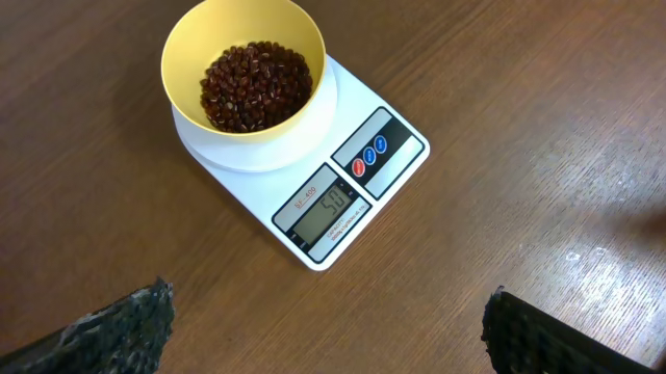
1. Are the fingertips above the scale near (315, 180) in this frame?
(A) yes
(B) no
(B)
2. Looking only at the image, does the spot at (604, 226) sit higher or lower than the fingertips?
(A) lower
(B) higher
(B)
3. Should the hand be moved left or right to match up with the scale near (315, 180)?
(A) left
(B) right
(A)
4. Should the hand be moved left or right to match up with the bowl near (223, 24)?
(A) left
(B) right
(A)
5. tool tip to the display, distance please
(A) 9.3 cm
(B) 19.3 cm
(B)
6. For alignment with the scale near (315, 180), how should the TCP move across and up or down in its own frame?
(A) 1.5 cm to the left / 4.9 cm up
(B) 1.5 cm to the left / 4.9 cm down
(B)
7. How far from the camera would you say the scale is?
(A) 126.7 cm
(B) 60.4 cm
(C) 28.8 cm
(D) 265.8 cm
(C)
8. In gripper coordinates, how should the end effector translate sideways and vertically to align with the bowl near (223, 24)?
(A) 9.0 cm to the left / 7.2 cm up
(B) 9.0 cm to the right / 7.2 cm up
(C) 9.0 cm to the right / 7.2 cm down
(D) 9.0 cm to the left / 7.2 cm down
(A)
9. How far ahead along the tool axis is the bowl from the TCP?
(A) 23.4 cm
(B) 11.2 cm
(A)
